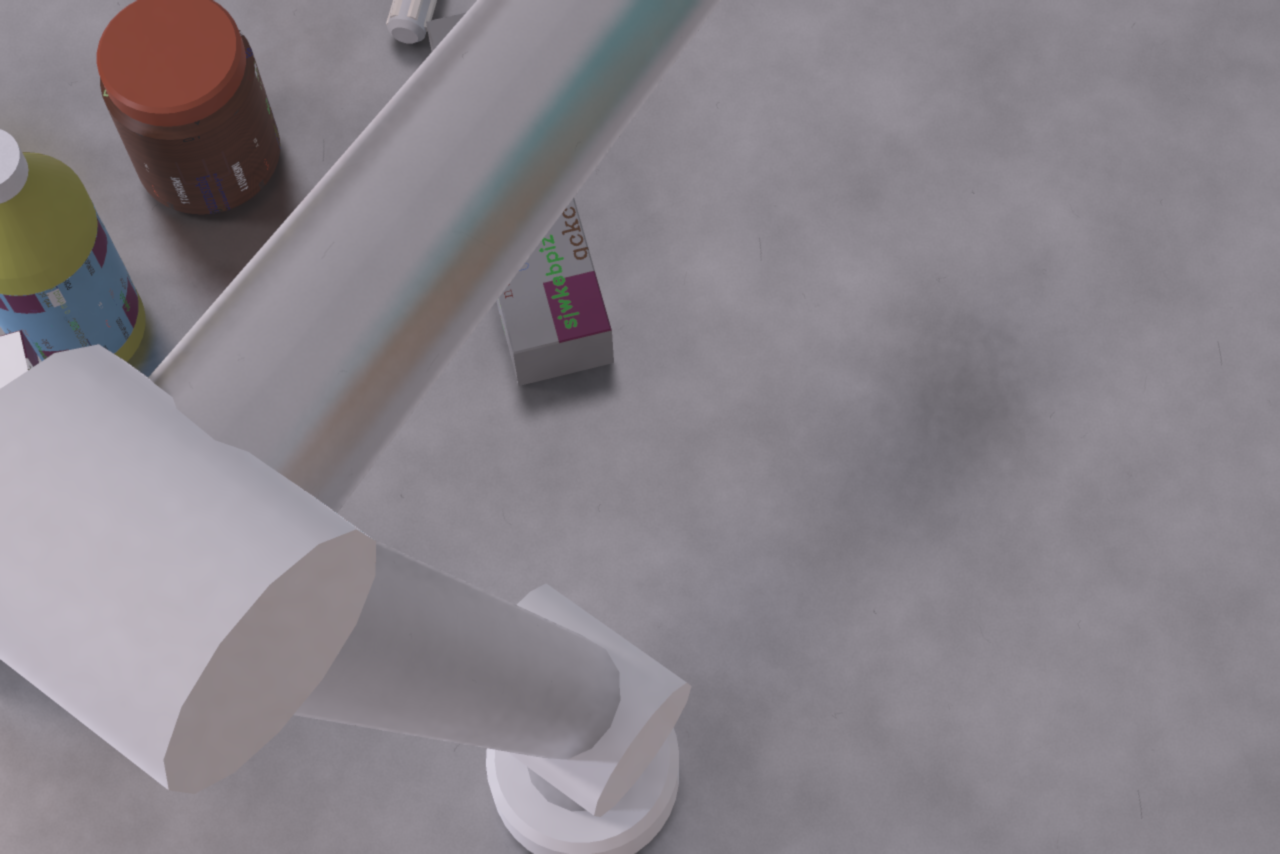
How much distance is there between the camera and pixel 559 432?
1.01m

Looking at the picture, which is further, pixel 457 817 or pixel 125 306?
pixel 125 306

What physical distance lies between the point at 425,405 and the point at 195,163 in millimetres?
157

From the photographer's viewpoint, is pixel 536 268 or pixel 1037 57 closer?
pixel 536 268

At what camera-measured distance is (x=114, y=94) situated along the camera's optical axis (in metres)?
0.98

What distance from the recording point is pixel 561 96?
50.2cm

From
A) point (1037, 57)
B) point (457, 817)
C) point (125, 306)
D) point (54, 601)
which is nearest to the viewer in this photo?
point (54, 601)

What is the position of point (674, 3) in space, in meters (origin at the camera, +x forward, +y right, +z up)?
(0.537, 0.009, 0.106)

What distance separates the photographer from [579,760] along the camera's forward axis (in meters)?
0.80

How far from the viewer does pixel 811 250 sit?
1.04 metres

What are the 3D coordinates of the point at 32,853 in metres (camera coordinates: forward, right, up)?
(0.932, -0.264, -0.185)

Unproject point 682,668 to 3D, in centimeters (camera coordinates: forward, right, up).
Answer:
(96.1, 1.9, -10.8)

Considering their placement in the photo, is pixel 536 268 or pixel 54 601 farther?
pixel 536 268

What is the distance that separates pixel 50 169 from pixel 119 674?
0.57m

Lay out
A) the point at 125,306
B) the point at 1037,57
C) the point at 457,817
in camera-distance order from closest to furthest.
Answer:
the point at 457,817, the point at 125,306, the point at 1037,57

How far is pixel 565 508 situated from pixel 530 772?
15.1cm

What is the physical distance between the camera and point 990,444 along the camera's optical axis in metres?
1.00

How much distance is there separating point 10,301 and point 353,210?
20.61 inches

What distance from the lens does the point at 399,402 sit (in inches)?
18.07

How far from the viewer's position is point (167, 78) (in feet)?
3.21

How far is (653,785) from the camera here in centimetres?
90.4

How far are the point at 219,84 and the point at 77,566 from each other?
61.0cm

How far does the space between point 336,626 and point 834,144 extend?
2.205 ft
